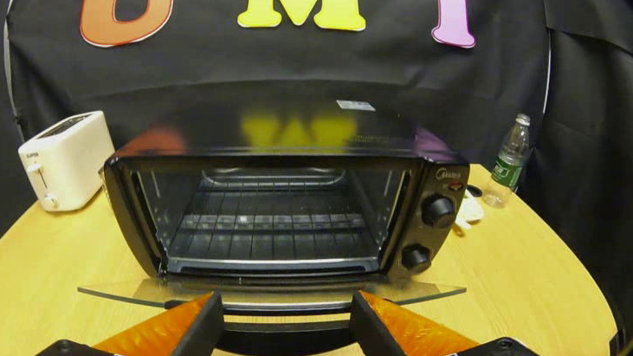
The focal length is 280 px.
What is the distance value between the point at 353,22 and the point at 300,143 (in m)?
0.555

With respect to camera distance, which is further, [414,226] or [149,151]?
[414,226]

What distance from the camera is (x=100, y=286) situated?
23.9 centimetres

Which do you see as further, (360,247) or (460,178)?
(360,247)

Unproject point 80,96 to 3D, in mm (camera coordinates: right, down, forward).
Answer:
(-597, -254, 488)

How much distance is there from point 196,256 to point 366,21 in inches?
26.64

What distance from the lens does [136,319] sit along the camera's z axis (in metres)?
0.213

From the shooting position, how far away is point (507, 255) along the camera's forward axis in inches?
13.36

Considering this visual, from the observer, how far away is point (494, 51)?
609 millimetres

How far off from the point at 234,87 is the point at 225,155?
479mm

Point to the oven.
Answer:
(277, 205)

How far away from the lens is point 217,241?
0.950 ft

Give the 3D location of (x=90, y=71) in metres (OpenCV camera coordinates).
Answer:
(-0.555, -0.320, 0.472)

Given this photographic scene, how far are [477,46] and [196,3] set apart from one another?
0.750 m

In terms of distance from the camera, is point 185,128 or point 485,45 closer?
point 185,128

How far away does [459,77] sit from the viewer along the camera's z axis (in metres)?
0.658

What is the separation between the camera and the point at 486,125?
2.362ft

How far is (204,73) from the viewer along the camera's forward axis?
56.5 cm
